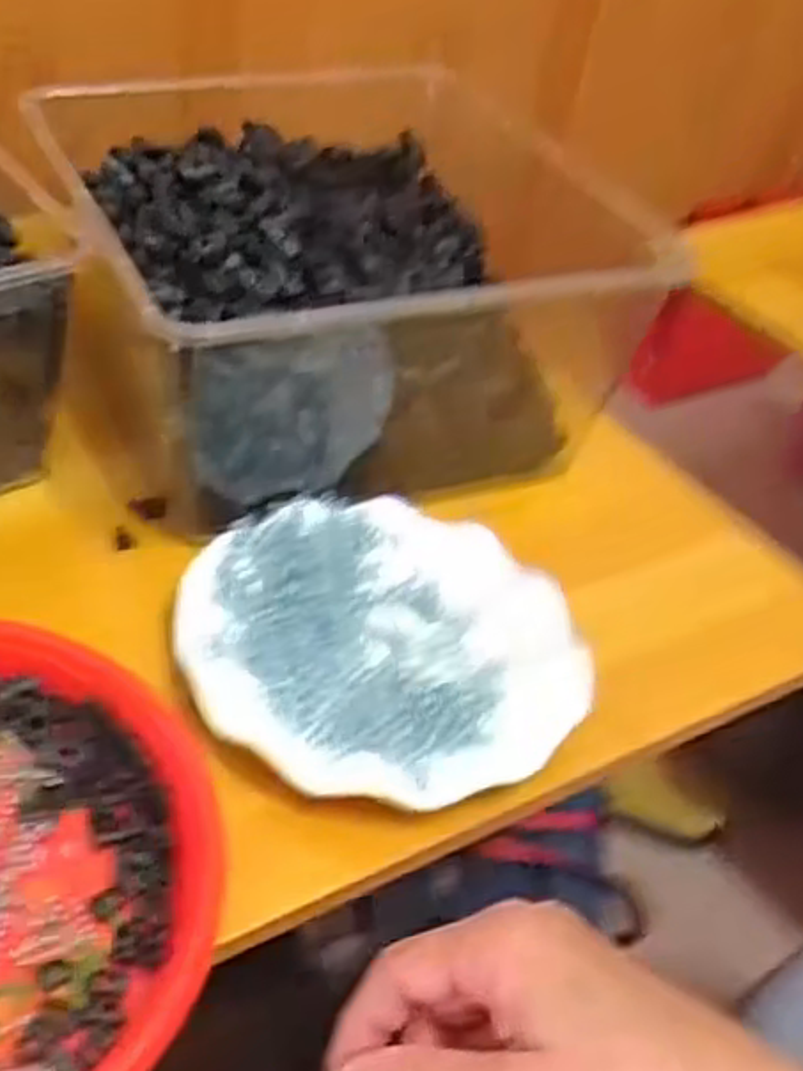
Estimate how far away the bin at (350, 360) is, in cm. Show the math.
Endpoints: (74, 276), (686, 272)
Real span ≈ 36.0 cm
Apparent span = √((686 - 74)² + (276 - 272)²) = 612 px
Focal length ≈ 1110 px
Distance = focal length × real span / apparent span = 1110 × 36.0 / 612 = 65.3 cm
